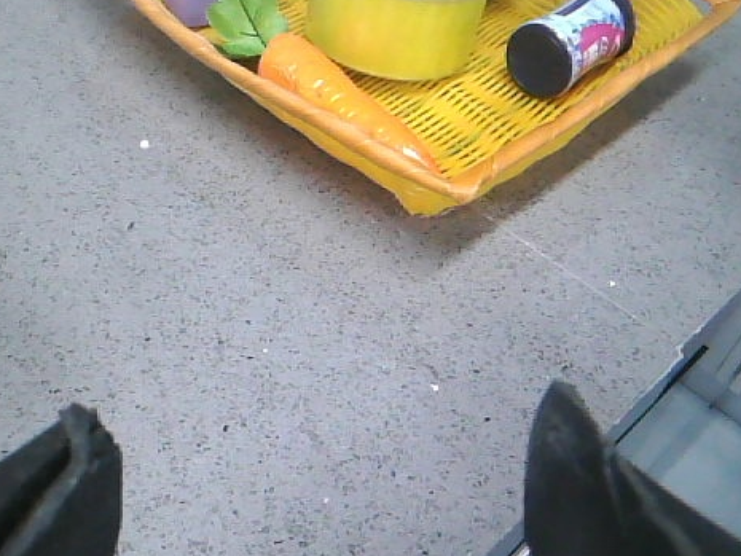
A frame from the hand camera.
Width across the dark can, please.
[A] 4 mm
[B] 9 mm
[C] 20 mm
[D] 41 mm
D

How long is the dark can?
[A] 86 mm
[B] 128 mm
A

Give me the depth of the yellow basket seen at (483, 126).
[A] 475 mm
[B] 2177 mm
[C] 1311 mm
[D] 790 mm
A

